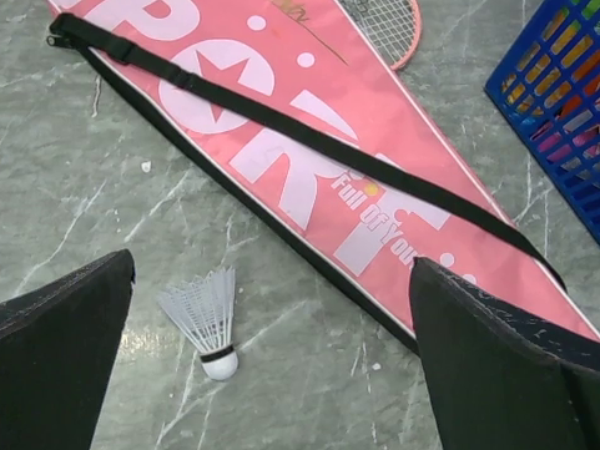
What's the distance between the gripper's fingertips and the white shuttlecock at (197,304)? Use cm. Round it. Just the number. 24
